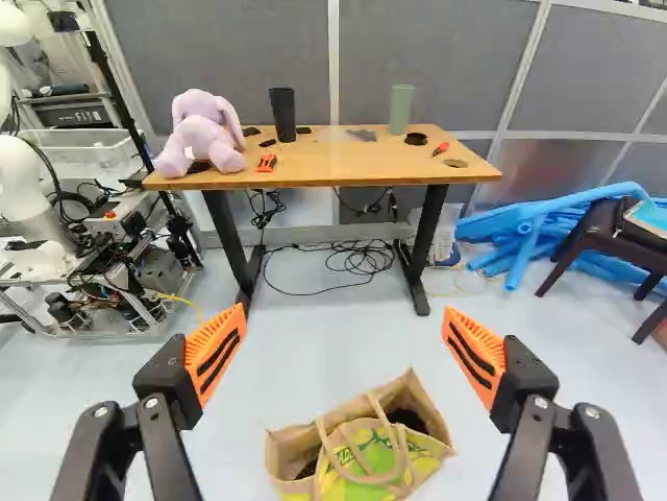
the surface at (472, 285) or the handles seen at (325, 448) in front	handles seen at (325, 448)
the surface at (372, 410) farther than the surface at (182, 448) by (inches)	21
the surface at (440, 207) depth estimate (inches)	40
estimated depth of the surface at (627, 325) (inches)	46
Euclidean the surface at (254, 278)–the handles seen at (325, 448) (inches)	38
